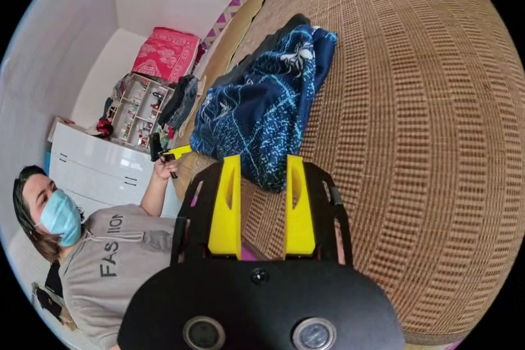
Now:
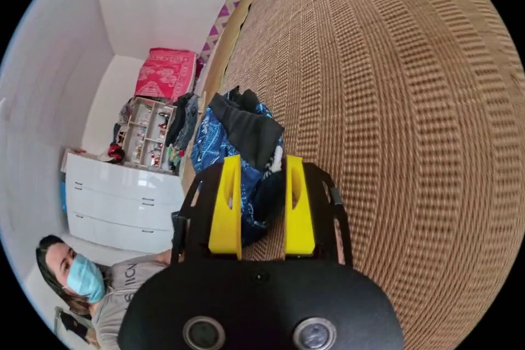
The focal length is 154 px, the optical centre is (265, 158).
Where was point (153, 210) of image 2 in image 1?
[134, 190]
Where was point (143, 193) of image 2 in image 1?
[127, 172]
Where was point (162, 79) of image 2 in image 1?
[162, 59]
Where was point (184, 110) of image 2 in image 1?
[183, 91]
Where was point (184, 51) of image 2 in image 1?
[188, 34]
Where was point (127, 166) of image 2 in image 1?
[113, 143]
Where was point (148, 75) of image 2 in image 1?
[148, 53]
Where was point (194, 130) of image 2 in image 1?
[190, 111]
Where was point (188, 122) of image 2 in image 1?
[185, 103]
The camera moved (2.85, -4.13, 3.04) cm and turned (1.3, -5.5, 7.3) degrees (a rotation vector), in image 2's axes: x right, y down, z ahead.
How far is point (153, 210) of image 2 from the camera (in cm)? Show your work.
Match in image 1: (134, 190)
Lens distortion: too large to triangulate
Depth by eye ≈ 193.3 cm
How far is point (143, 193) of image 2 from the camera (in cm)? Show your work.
Match in image 1: (127, 172)
Lens distortion: too large to triangulate
Depth by eye ≈ 187.1 cm
